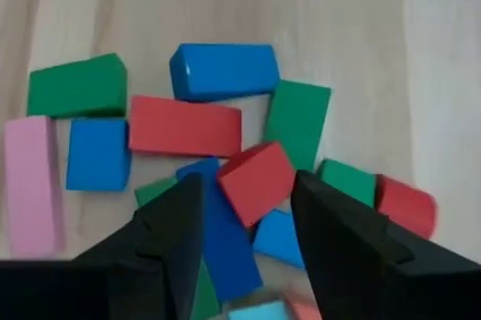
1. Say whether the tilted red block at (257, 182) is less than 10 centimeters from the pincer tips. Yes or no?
Yes.
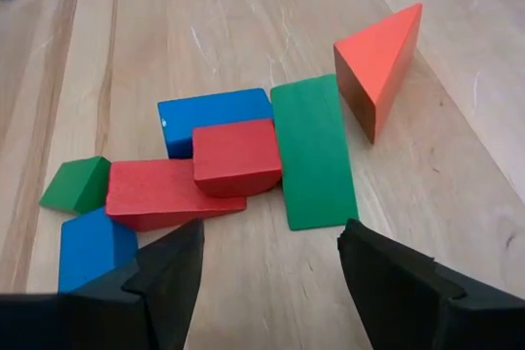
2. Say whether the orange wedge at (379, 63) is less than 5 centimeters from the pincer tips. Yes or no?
No.
